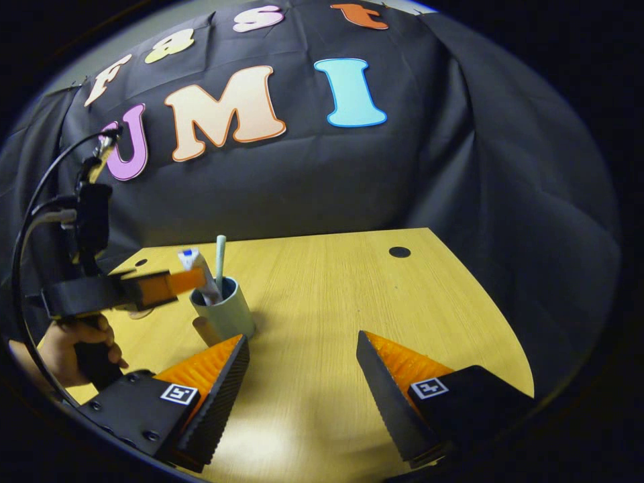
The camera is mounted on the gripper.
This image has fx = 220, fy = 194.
[request] What depth does the camera see point x=188, y=353 at? (Unit: inches)
[reply] 10.0 inches
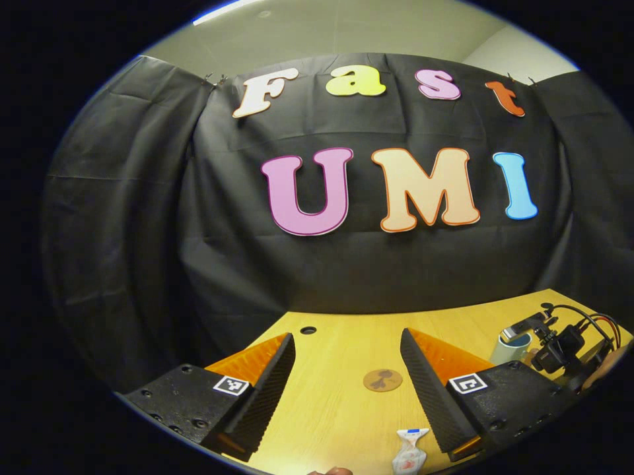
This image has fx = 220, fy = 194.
[request] What depth does the camera see point x=339, y=301 at? (Unit: inches)
[reply] 27.3 inches
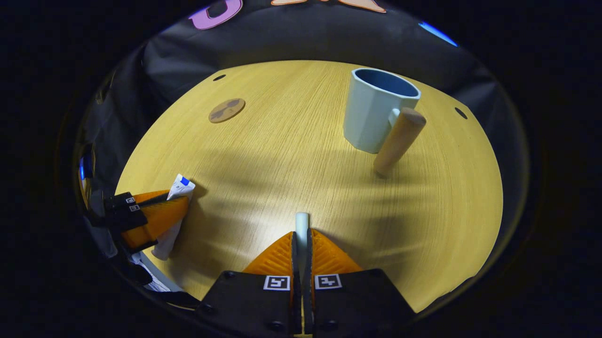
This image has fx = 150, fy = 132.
[request] What depth does the camera see point x=409, y=202 at? (Unit: inches)
[reply] 5.7 inches
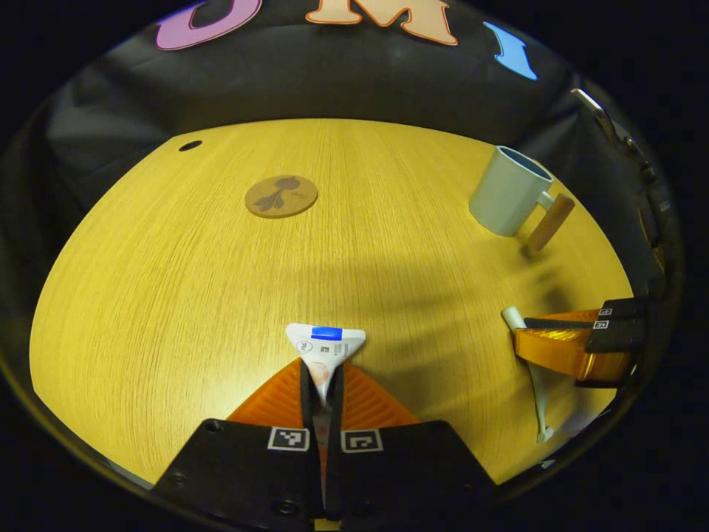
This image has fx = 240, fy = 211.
[request] What depth does the camera see point x=251, y=153 at? (Unit: inches)
[reply] 11.8 inches
